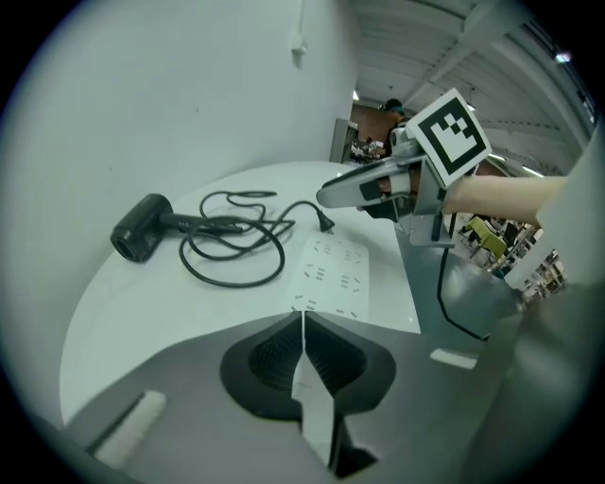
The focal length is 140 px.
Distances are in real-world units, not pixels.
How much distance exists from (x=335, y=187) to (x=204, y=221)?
0.20 meters

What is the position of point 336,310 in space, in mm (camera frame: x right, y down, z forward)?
(34, 70, 131)

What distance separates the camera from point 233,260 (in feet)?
0.64

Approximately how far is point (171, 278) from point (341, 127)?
1.84 metres

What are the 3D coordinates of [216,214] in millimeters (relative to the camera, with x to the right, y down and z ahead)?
(-183, -56, 273)

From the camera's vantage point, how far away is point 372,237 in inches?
10.36

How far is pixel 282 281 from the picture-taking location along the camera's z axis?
7.02 inches

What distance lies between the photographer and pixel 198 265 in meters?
0.18

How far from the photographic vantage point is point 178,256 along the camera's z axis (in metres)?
0.19

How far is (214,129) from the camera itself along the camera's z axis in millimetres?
318

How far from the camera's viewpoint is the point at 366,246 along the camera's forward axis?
24.2cm

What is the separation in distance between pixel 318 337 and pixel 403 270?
20.3 cm

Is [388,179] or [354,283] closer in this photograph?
[388,179]

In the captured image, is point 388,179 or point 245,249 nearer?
point 388,179

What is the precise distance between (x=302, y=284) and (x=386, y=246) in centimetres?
19.2

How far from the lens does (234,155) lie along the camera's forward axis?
437mm

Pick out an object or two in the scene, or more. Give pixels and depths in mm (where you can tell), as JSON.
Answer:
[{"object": "strip", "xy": [332, 274], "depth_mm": 165}, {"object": "black cable", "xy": [439, 295]}, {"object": "plug", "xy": [324, 223], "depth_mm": 260}]

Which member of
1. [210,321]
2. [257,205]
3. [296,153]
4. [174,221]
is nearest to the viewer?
[210,321]
